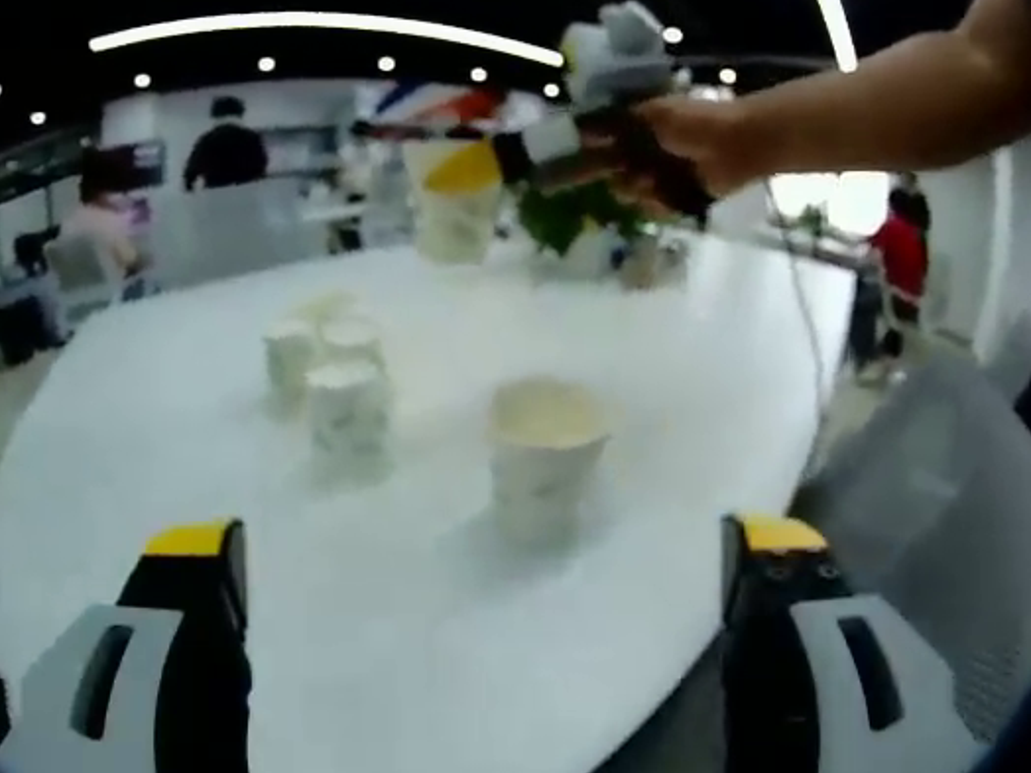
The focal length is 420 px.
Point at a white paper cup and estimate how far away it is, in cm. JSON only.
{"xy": [347, 392], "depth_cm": 26.9}
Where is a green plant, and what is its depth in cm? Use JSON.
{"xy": [557, 215], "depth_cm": 79.9}
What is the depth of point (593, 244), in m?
0.838
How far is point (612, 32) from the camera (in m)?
0.210
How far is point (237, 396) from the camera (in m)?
0.415
